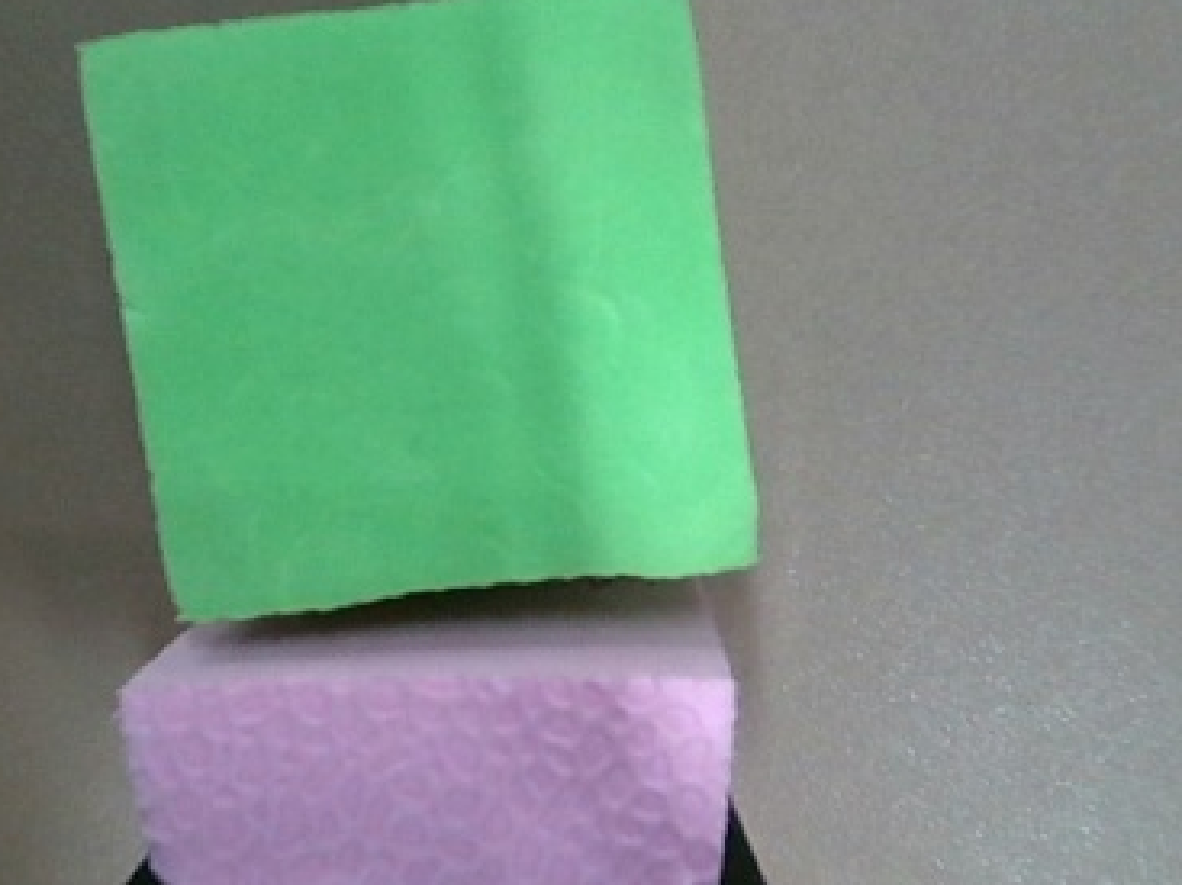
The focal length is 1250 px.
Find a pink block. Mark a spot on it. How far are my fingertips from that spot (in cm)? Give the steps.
Where the fingertips would meet: pixel (463, 828), depth ≈ 16.4 cm
Pink block: pixel (433, 838), depth ≈ 11.7 cm
Forward = object depth − fingertip depth = 11.7 − 16.4 = -4.7 cm
Right of the fingertips ≈ 0.0 cm
Down from the fingertips ≈ -1.6 cm
Distance = √(forward² + right² + down²) = √((-4.7)² + 0.0² + (-1.6)²) = 5.0 cm
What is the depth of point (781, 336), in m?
0.181
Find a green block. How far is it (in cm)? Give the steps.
Pixel: (420, 271)
Edges: (127, 339), (718, 266)
Size in the image = √((718 − 127)² + (339 − 266)²) = 595 px
Physical size ≈ 5.8 cm
Distance = focal length × physical size / size in the image = 1250 × 5.8 / 595 = 12.2 cm
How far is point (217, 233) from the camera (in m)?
0.122
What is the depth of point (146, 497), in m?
0.188
